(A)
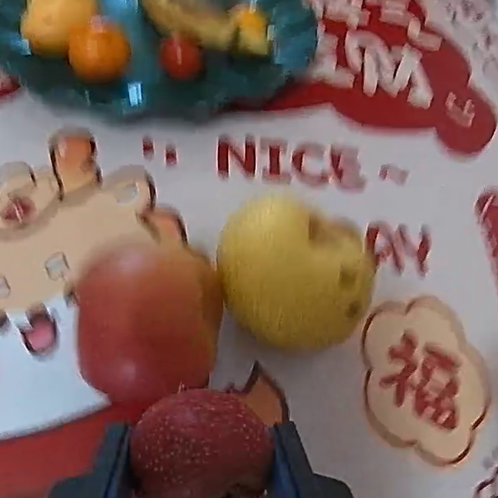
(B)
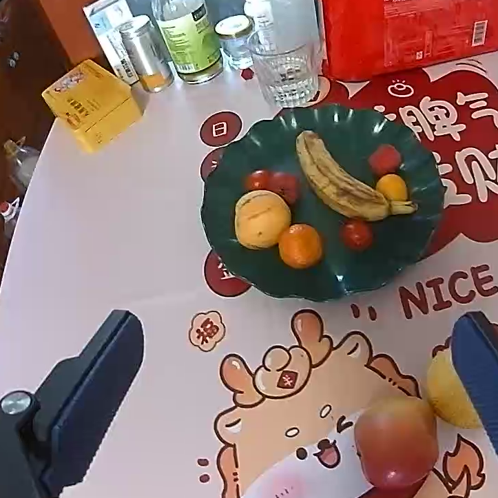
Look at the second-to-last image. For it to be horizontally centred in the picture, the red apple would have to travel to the right.
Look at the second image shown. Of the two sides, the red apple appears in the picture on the right.
